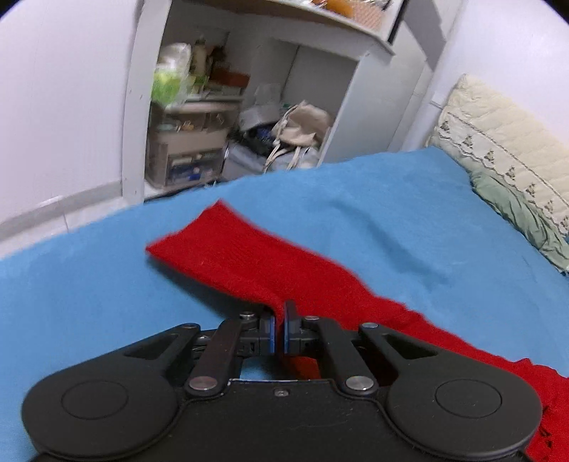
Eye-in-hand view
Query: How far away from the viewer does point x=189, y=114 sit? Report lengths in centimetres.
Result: It's 67.0 centimetres away.
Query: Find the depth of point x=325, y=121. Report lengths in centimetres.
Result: It's roughly 69.4 centimetres from the lens.
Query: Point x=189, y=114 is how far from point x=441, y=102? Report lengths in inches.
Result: About 56.1 inches.
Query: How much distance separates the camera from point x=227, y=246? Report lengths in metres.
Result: Point x=227, y=246 sits about 0.166 metres away.
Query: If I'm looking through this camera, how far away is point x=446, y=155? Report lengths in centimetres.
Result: I'd say 110.9 centimetres.
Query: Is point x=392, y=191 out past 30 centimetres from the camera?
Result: yes
